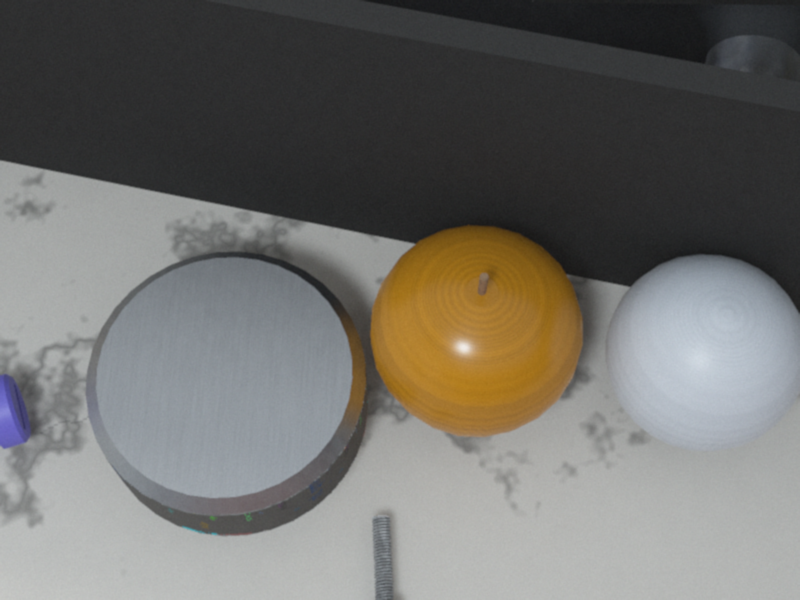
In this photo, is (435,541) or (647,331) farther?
(435,541)

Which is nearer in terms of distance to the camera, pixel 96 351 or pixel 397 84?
pixel 397 84

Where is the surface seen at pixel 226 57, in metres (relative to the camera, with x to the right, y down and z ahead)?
(-0.049, -0.068, 0.360)

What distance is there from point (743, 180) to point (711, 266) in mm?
31

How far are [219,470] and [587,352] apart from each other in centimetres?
13.0

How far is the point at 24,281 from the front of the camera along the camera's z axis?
1.432ft

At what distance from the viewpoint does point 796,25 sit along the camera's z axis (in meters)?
0.407

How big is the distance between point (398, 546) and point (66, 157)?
0.573ft

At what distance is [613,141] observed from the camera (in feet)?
1.167

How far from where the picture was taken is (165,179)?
1.443 ft

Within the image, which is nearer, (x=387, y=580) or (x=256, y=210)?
(x=387, y=580)

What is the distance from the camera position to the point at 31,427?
1.365ft

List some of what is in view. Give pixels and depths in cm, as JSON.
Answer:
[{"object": "bolt", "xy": [382, 557], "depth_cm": 39.3}]

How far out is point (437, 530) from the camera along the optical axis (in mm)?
403

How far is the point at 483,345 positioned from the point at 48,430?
14.9 cm

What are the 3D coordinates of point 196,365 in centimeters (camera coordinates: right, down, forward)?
(-6.1, 2.0, 38.7)

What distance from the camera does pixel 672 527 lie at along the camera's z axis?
1.323ft

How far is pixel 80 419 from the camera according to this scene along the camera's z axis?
417 millimetres
